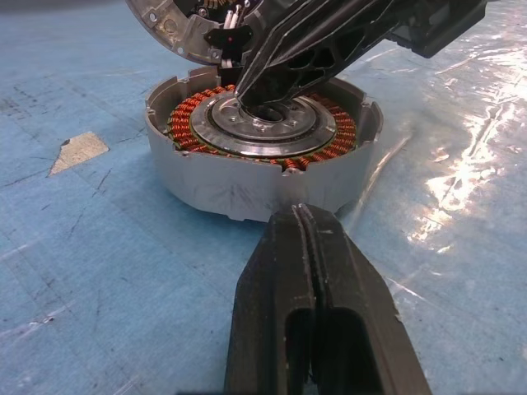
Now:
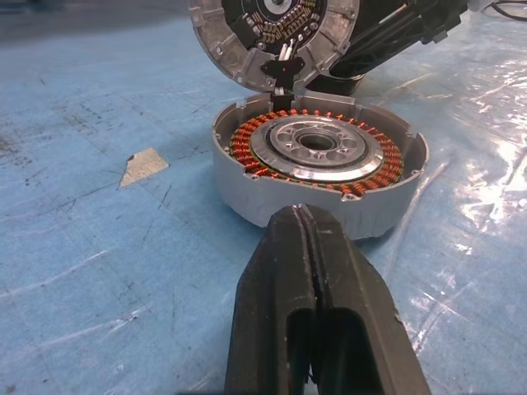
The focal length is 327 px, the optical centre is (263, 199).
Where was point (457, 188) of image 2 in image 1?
[419, 161]
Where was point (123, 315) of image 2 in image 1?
[37, 318]
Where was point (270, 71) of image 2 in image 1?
[214, 41]
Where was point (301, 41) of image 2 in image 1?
[248, 8]
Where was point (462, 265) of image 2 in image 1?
[421, 241]
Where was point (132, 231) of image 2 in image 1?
[60, 222]
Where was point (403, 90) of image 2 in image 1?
[367, 64]
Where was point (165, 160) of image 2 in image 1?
[105, 144]
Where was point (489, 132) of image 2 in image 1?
[453, 105]
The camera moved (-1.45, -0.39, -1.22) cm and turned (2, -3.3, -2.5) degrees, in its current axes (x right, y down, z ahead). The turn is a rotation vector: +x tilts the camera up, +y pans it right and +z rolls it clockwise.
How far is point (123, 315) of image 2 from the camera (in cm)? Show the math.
In image 1: (37, 318)
Lens distortion: small
Corrected for the turn = (37, 318) rotated by (-2, 3.3, 2.5) degrees = (56, 317)
Parallax in x = 56 - 123 = -67 px
Pixels from centre = 56 - 263 = -207 px
Depth = (focal length * move right - pixels from centre * move ahead) / parallax = (327 * (-1.45) - (-207) * (-1.22)) / (-67) = (-474.15 - 252.54) / (-67) = -726.69 / (-67) = 10.8 cm
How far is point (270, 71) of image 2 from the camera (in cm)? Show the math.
In image 1: (214, 41)
Lens distortion: small
Corrected for the turn = (214, 41) rotated by (-2, 3.3, 2.5) degrees = (240, 54)
Parallax in x = 240 - 270 = -30 px
Pixels from centre = 240 - 263 = -23 px
Depth = (focal length * move right - pixels from centre * move ahead) / parallax = (327 * (-1.45) - (-23) * (-1.22)) / (-30) = (-474.15 - 28.06) / (-30) = -502.21 / (-30) = 16.7 cm
